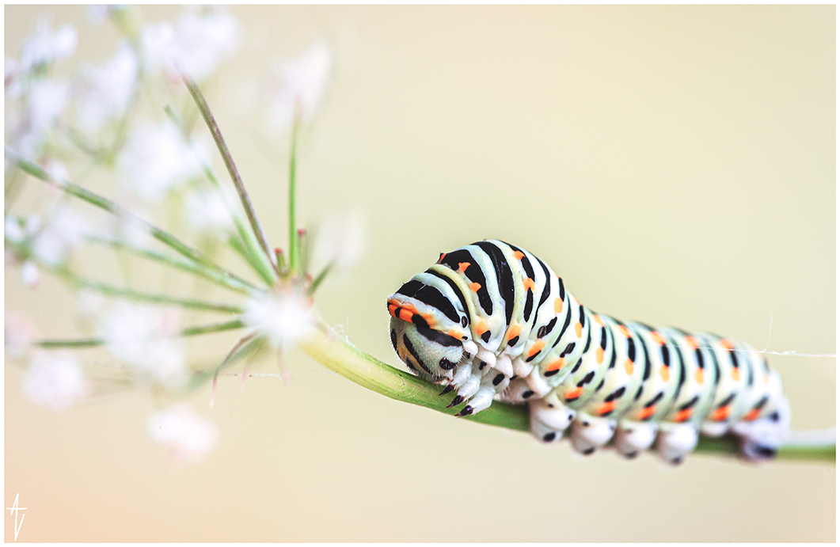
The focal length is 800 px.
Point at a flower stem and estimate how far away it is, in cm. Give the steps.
Position in the image: (101, 341)
Opposite edges: (32, 344), (243, 324)
Size in the image = √((243 - 32)² + (344 - 324)²) = 212 px
Actual size ≈ 2.0 cm
Distance = focal length × actual size / size in the image = 800 × 2.0 / 212 = 7.5 cm
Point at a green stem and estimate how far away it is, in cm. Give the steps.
Position in the image: (124, 214)
Opposite edges: (5, 151), (258, 290)
Size in the image = √((258 - 5)² + (290 - 151)²) = 289 px
Actual size ≈ 2.6 cm
Distance = focal length × actual size / size in the image = 800 × 2.6 / 289 = 7.2 cm
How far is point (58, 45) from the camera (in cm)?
8.4
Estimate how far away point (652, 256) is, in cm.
11.4
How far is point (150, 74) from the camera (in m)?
0.084
